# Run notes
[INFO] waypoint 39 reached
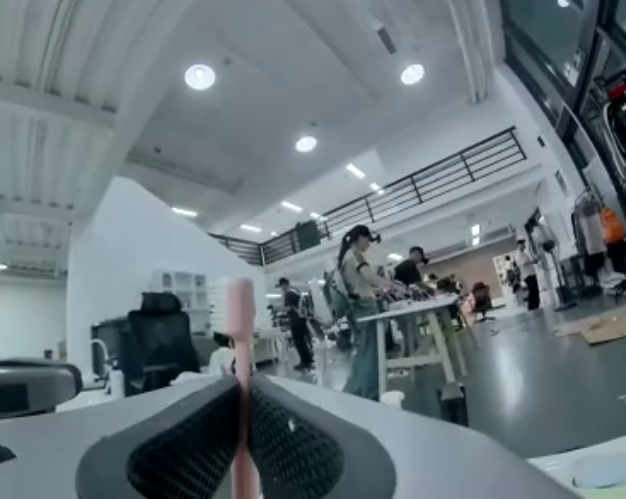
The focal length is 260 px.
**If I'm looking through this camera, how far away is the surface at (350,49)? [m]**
Somewhere near 4.49 m.

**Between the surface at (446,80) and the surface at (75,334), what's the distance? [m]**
I'd say 7.86 m.

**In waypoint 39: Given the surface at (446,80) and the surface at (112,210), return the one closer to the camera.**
The surface at (112,210) is nearer.

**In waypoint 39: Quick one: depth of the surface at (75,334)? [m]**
1.82 m from the camera.

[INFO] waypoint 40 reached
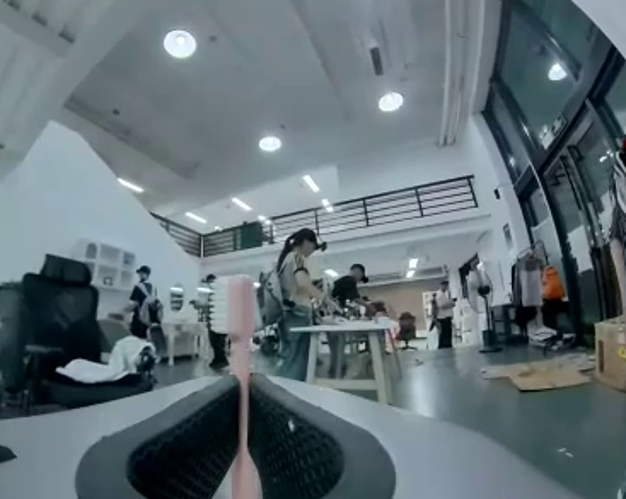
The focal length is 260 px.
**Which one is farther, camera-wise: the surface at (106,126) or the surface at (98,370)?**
The surface at (106,126) is the farther one.

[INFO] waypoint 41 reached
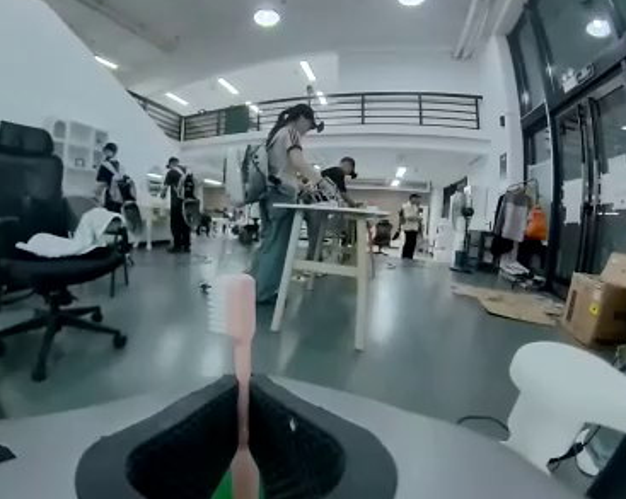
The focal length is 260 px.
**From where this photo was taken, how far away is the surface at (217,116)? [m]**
Looks like 5.98 m.

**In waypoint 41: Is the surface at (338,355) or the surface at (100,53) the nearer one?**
The surface at (338,355) sits closer.

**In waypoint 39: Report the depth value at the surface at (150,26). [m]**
1.04 m.

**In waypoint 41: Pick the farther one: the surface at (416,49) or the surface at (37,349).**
My answer is the surface at (416,49).

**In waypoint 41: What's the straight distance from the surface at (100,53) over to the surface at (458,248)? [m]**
Somewhere around 9.80 m.

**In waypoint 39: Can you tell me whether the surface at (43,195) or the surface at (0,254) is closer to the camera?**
The surface at (43,195), by the look of it.

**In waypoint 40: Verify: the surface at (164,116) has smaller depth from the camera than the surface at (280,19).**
No.

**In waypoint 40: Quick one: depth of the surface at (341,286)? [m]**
2.81 m, roughly.

